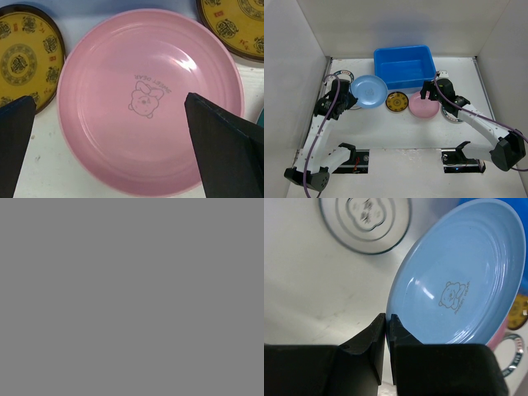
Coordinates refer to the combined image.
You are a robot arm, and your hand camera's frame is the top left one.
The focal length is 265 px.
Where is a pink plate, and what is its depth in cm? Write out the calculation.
Location: (151, 137)
Edges: (97, 178), (195, 21)
Apparent span = sqrt((195 - 97)**2 + (178 - 21)**2) = 185 px
True span ~ 19.9 cm
Depth = focal length * true span / apparent span = 265 * 19.9 / 185 = 28.5 cm
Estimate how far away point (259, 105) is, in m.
0.277
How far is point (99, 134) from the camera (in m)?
0.314
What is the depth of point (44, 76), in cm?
33.5
